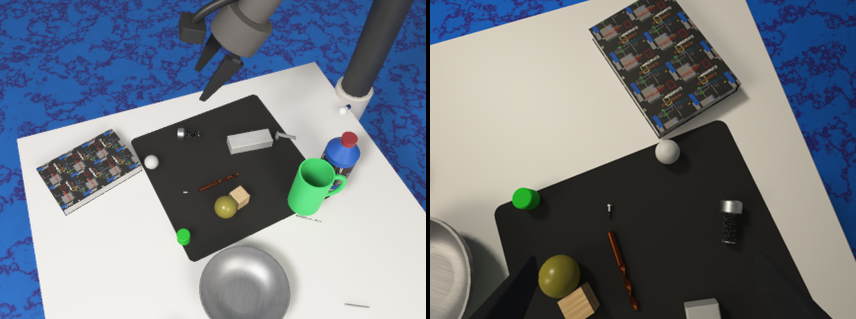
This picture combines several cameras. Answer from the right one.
Distance, the book at pixel <663, 61> to the ball at pixel <667, 151>? Report lengths in cm. Round it. Digits only.

12

Distance, the cylinder at pixel <525, 198> to the spot at pixel <854, 78>? Report lengths in cm. Round it. Digits only.

128

Distance, the bolt at pixel <730, 220> to the block at pixel <579, 304>? Report lengths in cm. Round it. Digits only.

19

Distance, the spot at pixel <449, 181> to the spot at pixel <811, 227>? Report lengths in cm. Round it. Digits only.

46

Distance, the spot at pixel <569, 101> to the spot at pixel <477, 262>? Report lengths in cm. Round it. Digits only.

24

